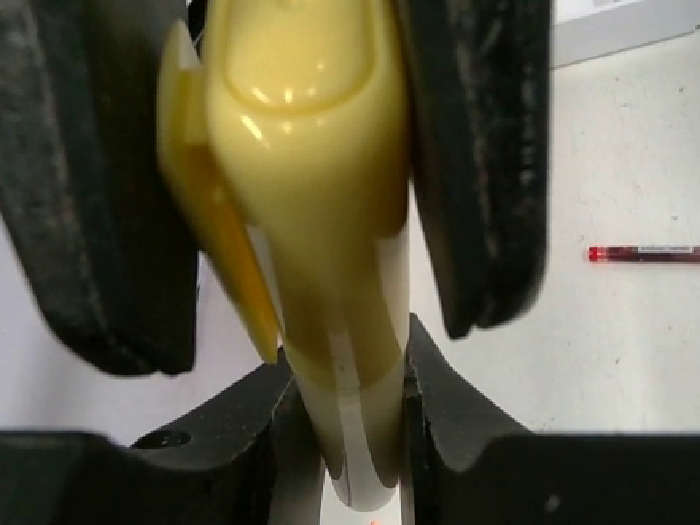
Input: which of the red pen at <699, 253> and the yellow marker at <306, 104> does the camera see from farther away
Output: Probably the red pen.
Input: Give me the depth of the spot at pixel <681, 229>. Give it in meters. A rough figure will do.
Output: 0.36 meters or so.
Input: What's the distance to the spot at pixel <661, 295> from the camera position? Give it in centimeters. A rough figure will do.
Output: About 35 centimeters from the camera.
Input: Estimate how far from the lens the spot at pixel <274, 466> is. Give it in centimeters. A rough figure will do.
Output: Somewhere near 8 centimeters.
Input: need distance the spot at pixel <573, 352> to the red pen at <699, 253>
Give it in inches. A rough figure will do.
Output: approx 4 inches
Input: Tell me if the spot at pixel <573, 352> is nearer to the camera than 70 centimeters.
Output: Yes
